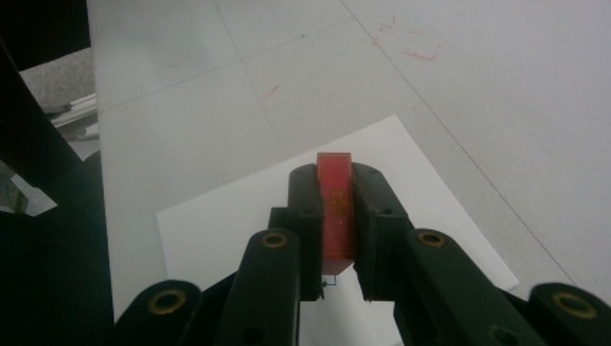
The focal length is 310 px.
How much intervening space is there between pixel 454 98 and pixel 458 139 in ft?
0.098

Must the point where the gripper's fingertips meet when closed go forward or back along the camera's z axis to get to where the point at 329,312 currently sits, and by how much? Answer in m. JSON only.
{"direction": "forward", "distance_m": 0.028}

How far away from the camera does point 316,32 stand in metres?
0.231

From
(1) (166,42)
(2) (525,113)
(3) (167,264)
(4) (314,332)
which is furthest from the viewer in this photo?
(1) (166,42)

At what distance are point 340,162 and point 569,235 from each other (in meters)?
0.122

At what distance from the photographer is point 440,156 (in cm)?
17.2

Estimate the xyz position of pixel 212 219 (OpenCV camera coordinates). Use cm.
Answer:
(-4.9, 2.5, 16.8)

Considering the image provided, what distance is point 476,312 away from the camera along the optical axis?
5.1 centimetres

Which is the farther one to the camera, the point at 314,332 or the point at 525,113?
the point at 525,113

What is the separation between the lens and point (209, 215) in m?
0.170

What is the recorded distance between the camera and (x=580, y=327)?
51 mm

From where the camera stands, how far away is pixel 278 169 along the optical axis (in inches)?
7.04

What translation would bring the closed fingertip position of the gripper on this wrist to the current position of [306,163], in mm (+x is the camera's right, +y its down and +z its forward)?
(-8, -14, 67)

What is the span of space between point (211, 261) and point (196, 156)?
0.217 feet

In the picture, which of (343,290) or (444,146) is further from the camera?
(444,146)

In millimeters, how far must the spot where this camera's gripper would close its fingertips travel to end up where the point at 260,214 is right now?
65

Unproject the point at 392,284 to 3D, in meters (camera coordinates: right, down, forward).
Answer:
(0.022, 0.028, 0.078)

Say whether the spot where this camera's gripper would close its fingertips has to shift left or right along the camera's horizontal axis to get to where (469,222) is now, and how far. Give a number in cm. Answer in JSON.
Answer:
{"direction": "right", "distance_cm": 7.2}

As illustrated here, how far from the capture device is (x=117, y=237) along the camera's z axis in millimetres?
170

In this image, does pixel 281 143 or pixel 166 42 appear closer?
pixel 281 143

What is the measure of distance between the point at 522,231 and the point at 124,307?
0.196m

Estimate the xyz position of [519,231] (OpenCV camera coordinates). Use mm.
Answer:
(103, 28, 148)

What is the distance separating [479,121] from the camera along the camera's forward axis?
0.180 m

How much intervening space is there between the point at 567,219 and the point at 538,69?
0.329 ft

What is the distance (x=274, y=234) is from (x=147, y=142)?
159mm

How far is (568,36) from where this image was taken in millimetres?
204

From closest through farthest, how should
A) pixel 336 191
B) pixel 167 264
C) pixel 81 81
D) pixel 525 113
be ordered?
pixel 336 191 < pixel 167 264 < pixel 525 113 < pixel 81 81
